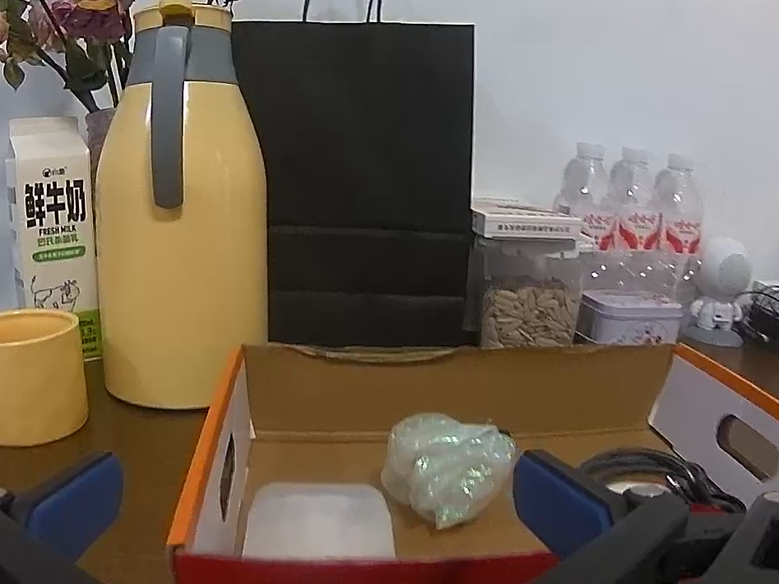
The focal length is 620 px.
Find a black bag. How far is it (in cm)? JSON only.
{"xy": [361, 112], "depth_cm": 55.5}
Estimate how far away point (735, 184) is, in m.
0.664
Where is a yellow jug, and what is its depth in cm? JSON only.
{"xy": [178, 186], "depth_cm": 40.5}
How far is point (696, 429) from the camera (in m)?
0.364
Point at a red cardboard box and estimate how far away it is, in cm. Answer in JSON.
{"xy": [292, 413], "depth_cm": 41.1}
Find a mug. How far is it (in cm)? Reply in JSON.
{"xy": [18, 361], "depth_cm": 37.4}
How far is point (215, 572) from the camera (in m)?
0.182
